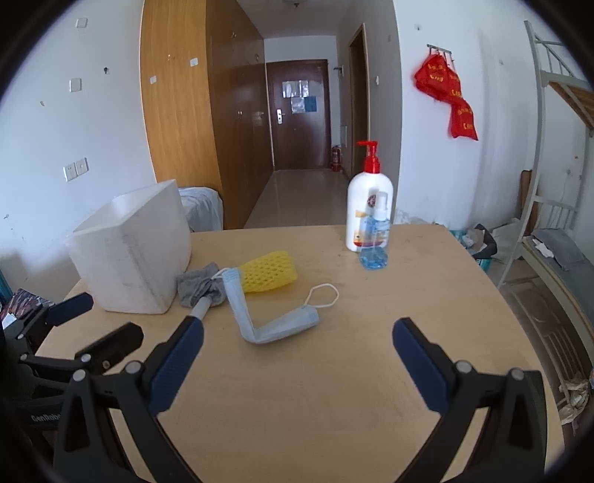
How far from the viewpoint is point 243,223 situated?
2129 mm

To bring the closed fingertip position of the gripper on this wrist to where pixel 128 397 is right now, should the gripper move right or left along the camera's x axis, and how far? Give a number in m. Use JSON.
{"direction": "left", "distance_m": 0.055}

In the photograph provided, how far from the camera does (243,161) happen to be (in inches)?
82.24

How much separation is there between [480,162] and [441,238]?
1496 millimetres

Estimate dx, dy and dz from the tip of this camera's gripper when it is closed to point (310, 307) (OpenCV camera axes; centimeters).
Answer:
(1.5, 3.2, 15.3)

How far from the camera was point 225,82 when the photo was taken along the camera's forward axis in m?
1.401

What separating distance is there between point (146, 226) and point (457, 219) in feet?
6.499

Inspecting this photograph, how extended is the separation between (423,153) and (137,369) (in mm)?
1661

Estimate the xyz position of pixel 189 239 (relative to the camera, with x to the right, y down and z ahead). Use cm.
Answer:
(-21.3, -2.5, 41.1)

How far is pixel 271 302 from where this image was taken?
0.319 metres

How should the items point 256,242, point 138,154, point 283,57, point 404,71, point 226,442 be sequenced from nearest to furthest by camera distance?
1. point 226,442
2. point 256,242
3. point 404,71
4. point 138,154
5. point 283,57

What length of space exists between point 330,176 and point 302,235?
3.217 metres

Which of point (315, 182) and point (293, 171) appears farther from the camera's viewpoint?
point (293, 171)

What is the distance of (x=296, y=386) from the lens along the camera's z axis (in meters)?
0.211

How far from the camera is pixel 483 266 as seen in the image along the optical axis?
1.287m

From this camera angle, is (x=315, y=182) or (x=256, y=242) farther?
(x=315, y=182)

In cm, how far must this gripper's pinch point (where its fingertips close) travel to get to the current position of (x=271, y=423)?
14.1

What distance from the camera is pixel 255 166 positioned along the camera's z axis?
253.3cm

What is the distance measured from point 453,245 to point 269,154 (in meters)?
3.545

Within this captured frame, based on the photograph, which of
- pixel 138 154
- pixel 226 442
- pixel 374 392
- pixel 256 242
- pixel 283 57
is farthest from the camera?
pixel 283 57

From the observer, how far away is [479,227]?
4.620 ft

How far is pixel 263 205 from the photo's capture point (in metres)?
2.572

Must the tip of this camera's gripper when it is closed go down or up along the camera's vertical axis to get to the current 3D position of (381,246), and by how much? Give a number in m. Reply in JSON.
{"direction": "up", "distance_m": 0.046}

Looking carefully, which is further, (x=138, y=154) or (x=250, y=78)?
(x=250, y=78)

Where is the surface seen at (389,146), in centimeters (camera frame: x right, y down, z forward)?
(68.1, -79.0, 147.2)

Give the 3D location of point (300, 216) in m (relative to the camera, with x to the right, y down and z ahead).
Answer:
(0.025, -0.362, 2.251)

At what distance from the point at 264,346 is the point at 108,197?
144.2 centimetres
